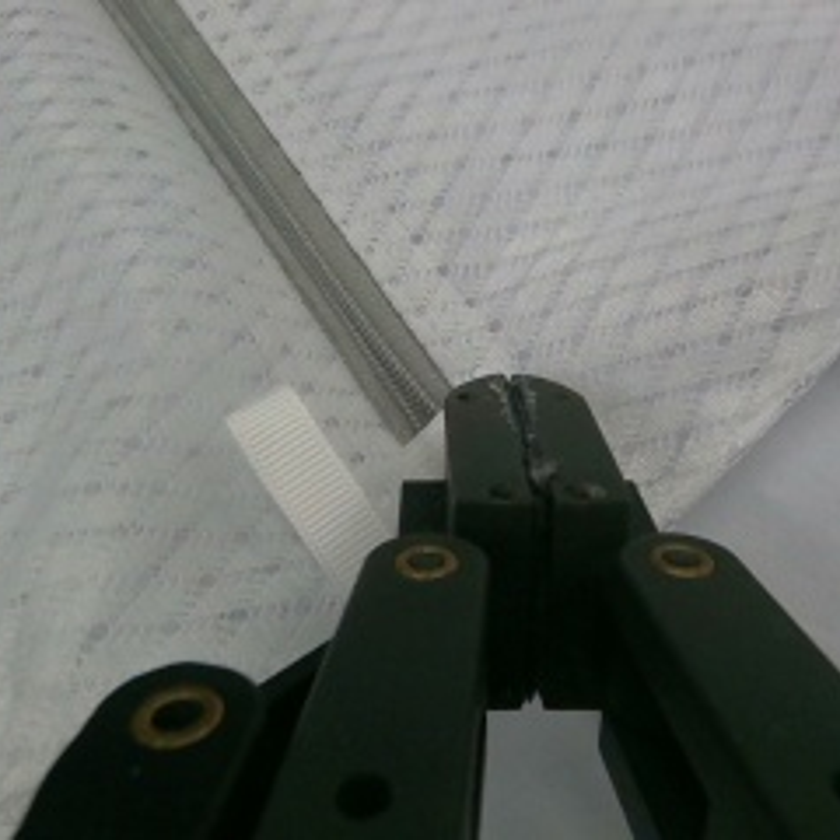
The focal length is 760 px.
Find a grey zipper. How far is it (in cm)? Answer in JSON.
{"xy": [400, 376], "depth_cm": 10.7}
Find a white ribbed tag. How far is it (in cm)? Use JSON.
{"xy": [302, 474], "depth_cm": 9.6}
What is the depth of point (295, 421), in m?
0.10
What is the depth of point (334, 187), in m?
0.13
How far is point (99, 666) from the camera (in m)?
0.10
